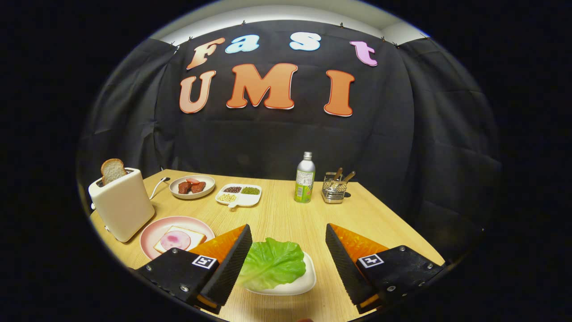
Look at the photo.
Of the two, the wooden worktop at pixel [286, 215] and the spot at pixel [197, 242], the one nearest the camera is the spot at pixel [197, 242].
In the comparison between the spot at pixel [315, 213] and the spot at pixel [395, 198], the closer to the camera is the spot at pixel [315, 213].
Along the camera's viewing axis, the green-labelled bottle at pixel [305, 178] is forty-nine centimetres out.
